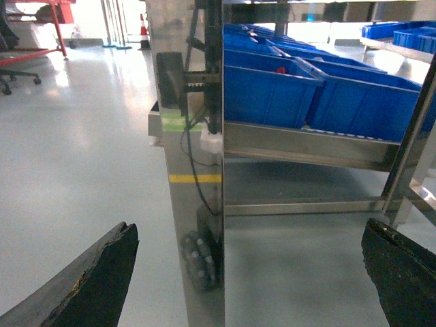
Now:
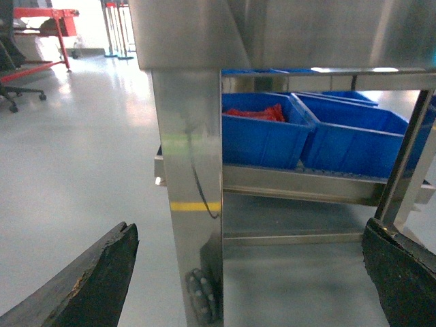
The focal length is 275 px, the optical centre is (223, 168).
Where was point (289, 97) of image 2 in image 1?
[294, 61]
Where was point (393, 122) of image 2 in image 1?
[405, 85]
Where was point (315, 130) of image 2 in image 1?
[323, 84]
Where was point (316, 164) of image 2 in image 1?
[323, 125]
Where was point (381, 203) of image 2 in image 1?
[394, 166]
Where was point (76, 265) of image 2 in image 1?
on the gripper
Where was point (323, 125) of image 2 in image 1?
[331, 78]
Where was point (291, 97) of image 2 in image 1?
[296, 60]
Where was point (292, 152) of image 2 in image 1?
[298, 110]
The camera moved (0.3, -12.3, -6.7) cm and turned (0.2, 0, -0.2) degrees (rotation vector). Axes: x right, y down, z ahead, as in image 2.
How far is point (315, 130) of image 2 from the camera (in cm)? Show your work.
Match in image 1: (323, 84)
Lens distortion: small
With the camera's turn undone = (323, 84) rotated by (-0.2, 0, 0.2) degrees = (323, 85)
Shift in y = 85 - 130 = -45 px
Pixels from centre = 85 - 168 = -83 px
Depth = (focal length · move down - pixels from centre · move ahead) / shift = (275 · (-12.3) - (-83) · (-6.7)) / (-45) = (-3382.5 - 556.1) / (-45) = -3938.6 / (-45) = 87.5 cm
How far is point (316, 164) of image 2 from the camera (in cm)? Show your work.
Match in image 1: (323, 125)
Lens distortion: small
With the camera's turn undone = (323, 125) rotated by (-0.2, 0, 0.2) degrees = (323, 126)
Shift in y = 126 - 164 = -38 px
Pixels from centre = 126 - 168 = -42 px
Depth = (focal length · move down - pixels from centre · move ahead) / shift = (275 · (-12.3) - (-42) · (-6.7)) / (-38) = (-3382.5 - 281.4) / (-38) = -3663.9 / (-38) = 96.4 cm
